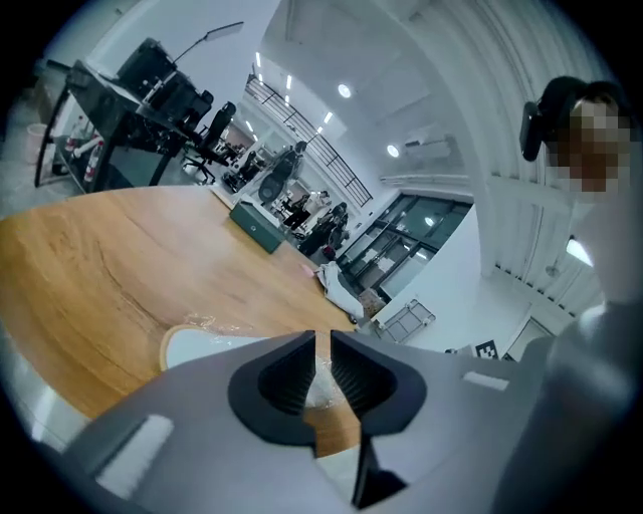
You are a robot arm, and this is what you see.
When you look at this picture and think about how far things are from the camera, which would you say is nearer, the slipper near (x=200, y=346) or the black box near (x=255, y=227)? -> The slipper.
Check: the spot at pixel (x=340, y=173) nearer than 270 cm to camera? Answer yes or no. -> No.
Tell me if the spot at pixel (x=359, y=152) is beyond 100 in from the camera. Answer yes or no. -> Yes.
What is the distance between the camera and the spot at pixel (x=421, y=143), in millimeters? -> Approximately 3357 mm.
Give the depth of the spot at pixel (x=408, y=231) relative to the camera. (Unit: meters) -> Approximately 4.636 m.
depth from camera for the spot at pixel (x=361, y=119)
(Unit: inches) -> Approximately 172.1 in.
